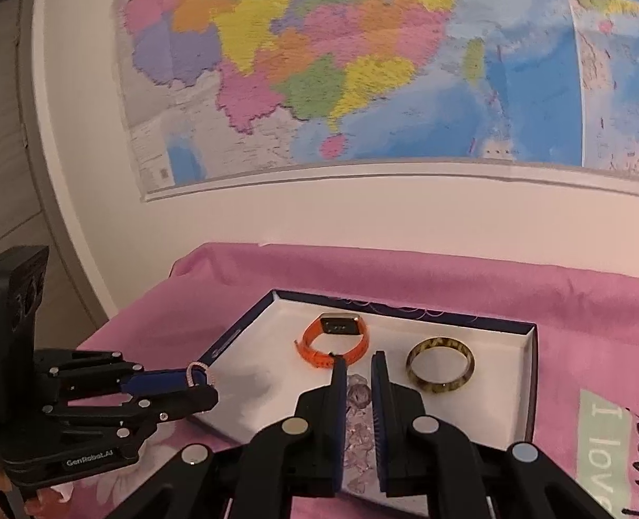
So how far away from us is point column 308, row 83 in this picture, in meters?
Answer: 0.344 meters from the camera.
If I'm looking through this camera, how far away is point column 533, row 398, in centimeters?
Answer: About 17.7 centimeters.
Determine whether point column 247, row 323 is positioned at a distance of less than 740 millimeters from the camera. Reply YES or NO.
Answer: YES.
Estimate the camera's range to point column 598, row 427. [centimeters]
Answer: It's roughly 14.8 centimeters from the lens.
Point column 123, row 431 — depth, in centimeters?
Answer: 12.2 centimeters.
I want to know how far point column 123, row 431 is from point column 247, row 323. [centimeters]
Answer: Looks like 23.8 centimeters.
